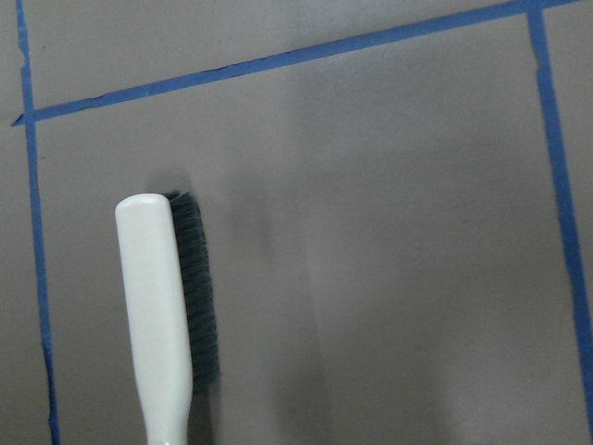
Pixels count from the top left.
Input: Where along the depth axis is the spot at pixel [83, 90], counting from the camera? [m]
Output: 0.355 meters from the camera.
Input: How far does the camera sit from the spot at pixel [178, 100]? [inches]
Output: 13.3 inches from the camera.
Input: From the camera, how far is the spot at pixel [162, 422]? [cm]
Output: The depth is 29.2 centimeters.
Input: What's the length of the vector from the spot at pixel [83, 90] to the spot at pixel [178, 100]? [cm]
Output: About 8.6 centimeters, straight-line.
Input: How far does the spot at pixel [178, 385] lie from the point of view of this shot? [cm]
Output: Maybe 29.6 centimeters.
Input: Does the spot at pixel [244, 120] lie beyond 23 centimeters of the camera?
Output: Yes
